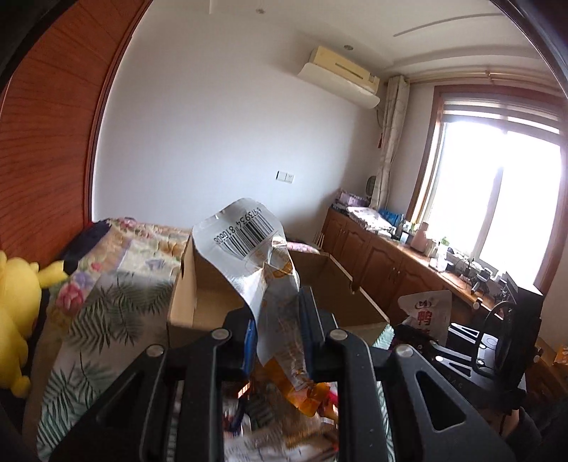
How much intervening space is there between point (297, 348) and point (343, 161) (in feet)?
7.74

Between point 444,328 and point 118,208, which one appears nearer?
point 444,328

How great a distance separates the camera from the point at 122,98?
4.180 feet

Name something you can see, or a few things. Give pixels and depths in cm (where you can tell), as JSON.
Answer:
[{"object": "silver packet", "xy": [426, 313], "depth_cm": 18.9}, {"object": "orange-and-silver snack packet", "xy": [263, 270]}, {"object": "yellow plush toy", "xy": [18, 295]}, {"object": "open cardboard box", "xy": [341, 295]}]

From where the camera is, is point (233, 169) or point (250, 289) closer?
point (250, 289)

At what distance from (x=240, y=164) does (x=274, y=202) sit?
0.52 m

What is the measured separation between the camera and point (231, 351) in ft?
0.24

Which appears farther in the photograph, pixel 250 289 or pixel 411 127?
pixel 411 127

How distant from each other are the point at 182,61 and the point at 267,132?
110.3cm

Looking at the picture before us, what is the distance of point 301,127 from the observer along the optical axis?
1.93 m

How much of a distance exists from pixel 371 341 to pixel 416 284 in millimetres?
1227

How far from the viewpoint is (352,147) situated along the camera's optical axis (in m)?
2.17

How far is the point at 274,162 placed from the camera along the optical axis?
2005 millimetres

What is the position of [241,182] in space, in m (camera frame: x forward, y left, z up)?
(1.988, 0.392, 0.507)

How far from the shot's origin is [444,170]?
153.8cm

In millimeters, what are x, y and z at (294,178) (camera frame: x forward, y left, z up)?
(2133, -114, 571)

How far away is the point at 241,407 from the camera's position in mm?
212

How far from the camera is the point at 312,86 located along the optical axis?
1785 millimetres
